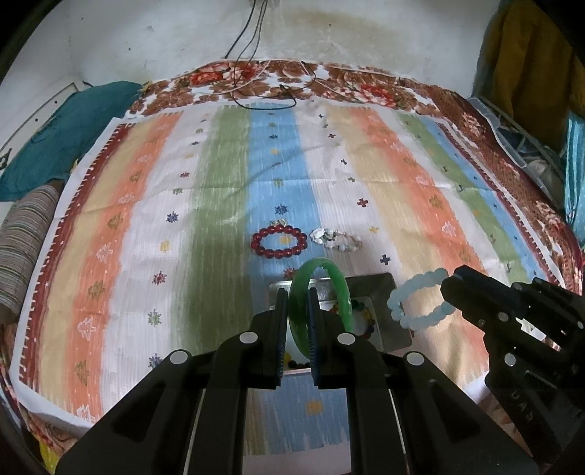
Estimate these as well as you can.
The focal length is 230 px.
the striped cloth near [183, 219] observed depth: 33.0 cm
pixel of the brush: no brush in this image
